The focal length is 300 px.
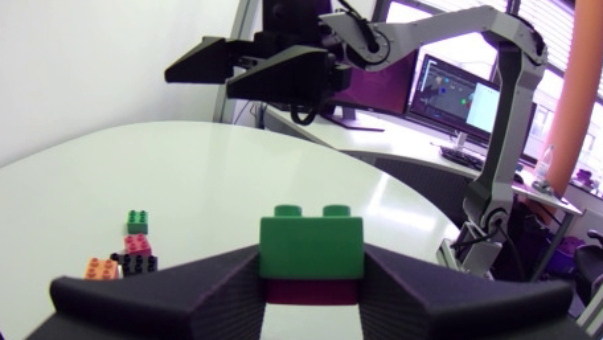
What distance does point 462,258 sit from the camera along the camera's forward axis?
1.443 feet

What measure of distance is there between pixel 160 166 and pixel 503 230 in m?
0.674

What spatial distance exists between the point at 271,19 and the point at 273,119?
1209 millimetres

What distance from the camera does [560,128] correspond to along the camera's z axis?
145.2 cm

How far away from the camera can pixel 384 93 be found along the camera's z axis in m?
1.472

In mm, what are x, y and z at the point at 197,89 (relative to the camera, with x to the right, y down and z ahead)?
(-436, -336, 1175)

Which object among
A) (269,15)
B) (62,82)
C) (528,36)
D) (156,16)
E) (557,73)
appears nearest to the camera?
(269,15)

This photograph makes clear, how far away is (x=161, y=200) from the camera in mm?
484

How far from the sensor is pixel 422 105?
1.634 meters

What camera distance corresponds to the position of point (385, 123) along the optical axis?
1.814 meters

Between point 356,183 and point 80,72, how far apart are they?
78.5cm

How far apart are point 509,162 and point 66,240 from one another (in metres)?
0.698

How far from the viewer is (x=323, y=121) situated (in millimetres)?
1442

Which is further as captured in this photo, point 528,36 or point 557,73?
point 557,73

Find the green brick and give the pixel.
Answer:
(312, 245)

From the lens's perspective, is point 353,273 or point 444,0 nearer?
point 353,273

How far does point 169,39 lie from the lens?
88.3cm

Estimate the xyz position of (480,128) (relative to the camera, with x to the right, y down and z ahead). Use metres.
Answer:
(1.132, -0.260, 1.649)
